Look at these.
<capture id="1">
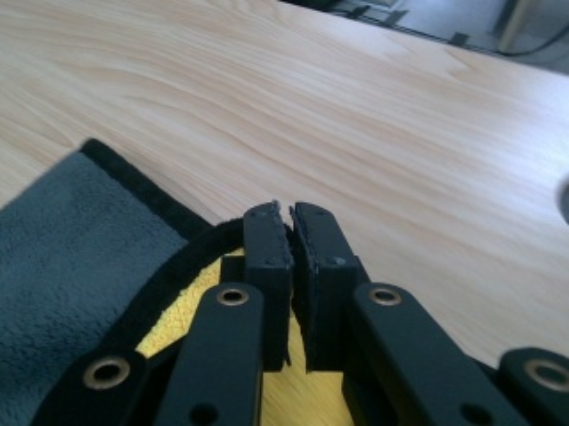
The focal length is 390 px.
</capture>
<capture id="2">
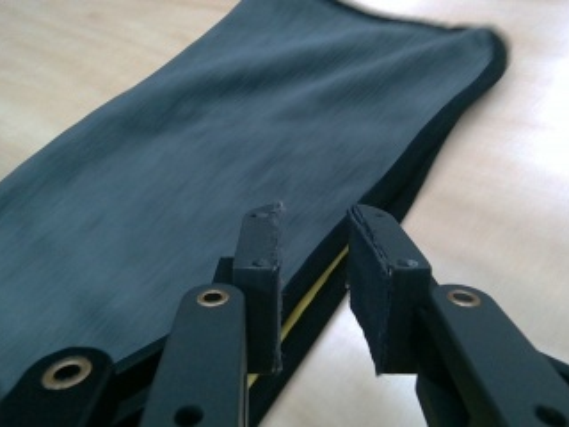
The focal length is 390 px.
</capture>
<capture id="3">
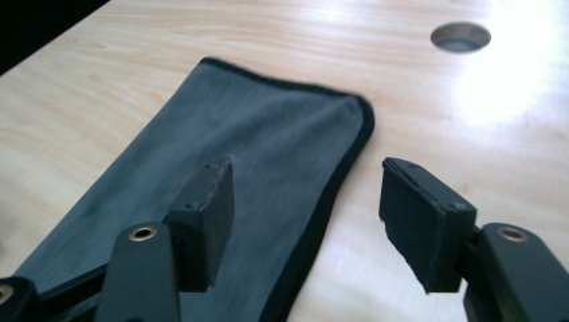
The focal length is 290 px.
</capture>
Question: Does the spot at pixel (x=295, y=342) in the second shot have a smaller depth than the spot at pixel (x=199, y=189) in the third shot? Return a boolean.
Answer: false

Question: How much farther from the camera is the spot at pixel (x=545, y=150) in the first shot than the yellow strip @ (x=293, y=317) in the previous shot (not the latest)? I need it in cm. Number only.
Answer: 4.1

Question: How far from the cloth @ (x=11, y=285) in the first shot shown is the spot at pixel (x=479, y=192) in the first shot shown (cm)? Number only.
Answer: 21.2

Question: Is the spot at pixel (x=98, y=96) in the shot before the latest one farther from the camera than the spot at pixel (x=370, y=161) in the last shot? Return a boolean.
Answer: true

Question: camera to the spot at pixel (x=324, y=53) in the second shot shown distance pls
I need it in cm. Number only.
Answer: 24.0

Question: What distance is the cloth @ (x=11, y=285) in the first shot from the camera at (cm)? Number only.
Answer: 15.9

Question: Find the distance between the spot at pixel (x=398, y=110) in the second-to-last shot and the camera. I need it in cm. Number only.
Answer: 21.0

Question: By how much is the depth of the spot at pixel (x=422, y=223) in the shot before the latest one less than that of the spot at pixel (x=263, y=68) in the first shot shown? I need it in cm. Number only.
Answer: 7.7

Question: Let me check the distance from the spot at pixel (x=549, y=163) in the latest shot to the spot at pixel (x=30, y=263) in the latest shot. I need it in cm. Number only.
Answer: 36.8

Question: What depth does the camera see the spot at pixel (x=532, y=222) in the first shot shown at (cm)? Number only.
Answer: 17.1

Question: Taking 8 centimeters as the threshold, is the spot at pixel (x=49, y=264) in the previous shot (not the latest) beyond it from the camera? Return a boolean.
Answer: true

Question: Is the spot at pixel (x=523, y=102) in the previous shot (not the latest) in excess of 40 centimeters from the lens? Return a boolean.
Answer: false

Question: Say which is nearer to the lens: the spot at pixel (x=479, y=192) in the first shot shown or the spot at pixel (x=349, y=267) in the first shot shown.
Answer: spot at pixel (x=349, y=267) in the first shot shown

